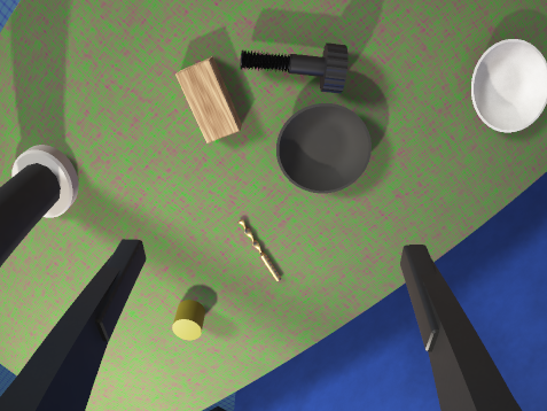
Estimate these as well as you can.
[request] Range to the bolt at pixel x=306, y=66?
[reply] The camera is 365 mm from the bolt at pixel x=306, y=66.
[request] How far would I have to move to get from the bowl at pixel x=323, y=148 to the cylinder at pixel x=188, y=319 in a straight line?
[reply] It comes to 273 mm.
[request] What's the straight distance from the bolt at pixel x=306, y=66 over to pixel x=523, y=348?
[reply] ~588 mm
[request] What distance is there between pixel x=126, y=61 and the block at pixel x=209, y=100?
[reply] Around 103 mm.
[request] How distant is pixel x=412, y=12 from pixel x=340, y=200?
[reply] About 224 mm.
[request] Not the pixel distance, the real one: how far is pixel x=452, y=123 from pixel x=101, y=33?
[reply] Straight line: 393 mm.
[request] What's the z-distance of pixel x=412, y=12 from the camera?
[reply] 366 mm, roughly.
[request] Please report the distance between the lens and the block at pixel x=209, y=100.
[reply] About 390 mm.
